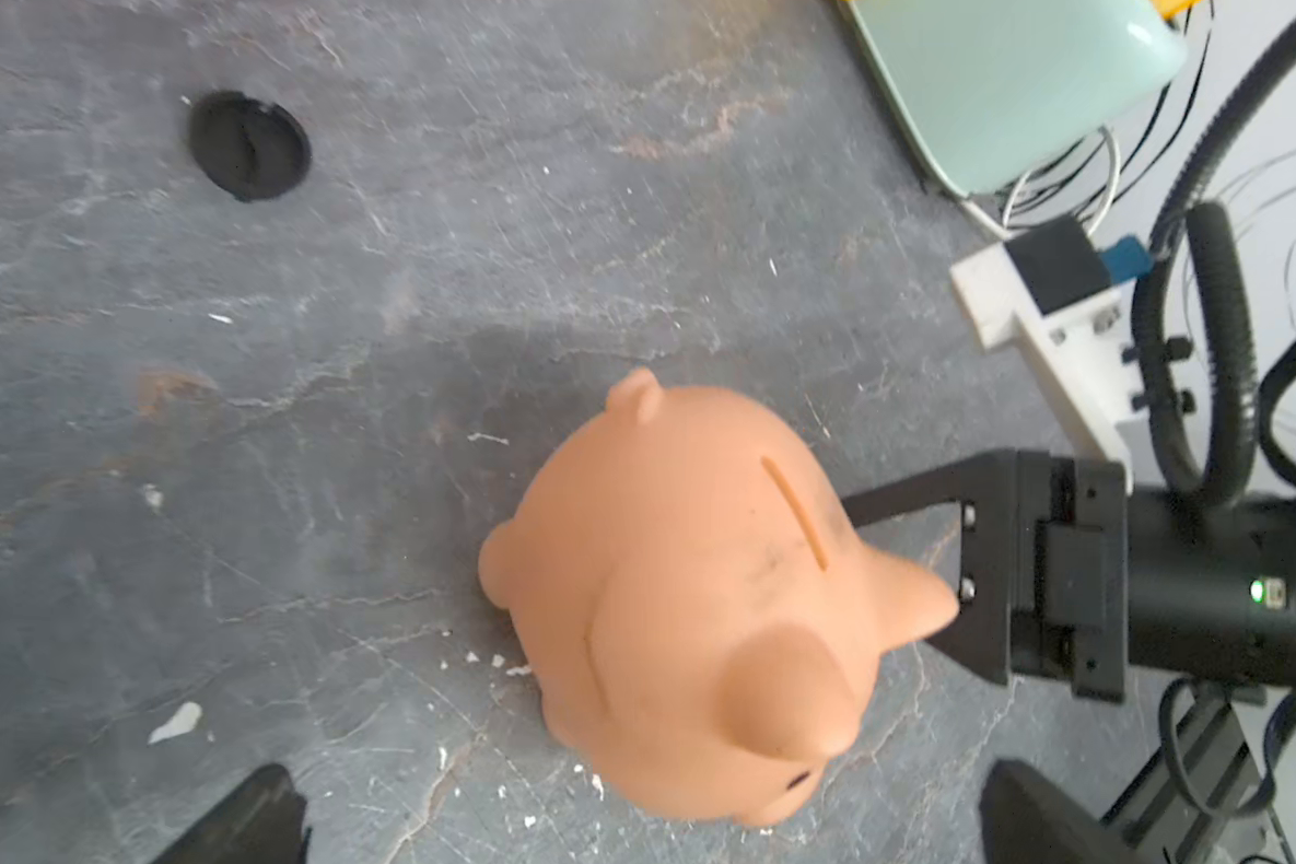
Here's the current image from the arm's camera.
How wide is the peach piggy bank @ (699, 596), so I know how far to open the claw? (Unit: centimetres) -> 9.1 cm.
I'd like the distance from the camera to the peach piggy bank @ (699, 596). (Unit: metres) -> 0.161 m.
